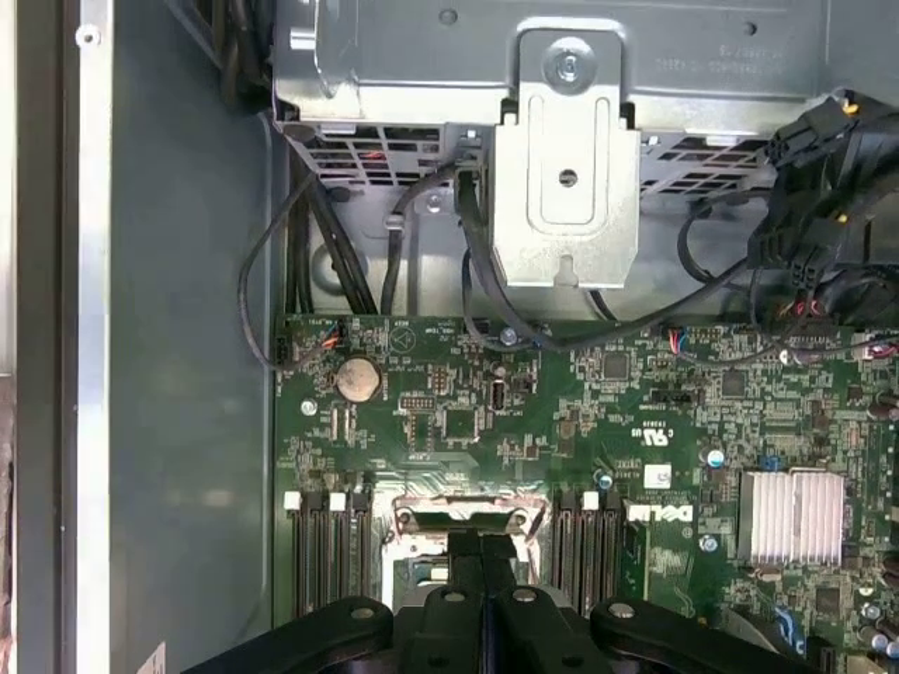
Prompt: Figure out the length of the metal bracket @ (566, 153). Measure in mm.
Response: 84 mm

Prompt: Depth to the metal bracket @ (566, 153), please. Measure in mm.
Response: 184 mm

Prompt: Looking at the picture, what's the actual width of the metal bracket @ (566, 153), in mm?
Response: 48 mm

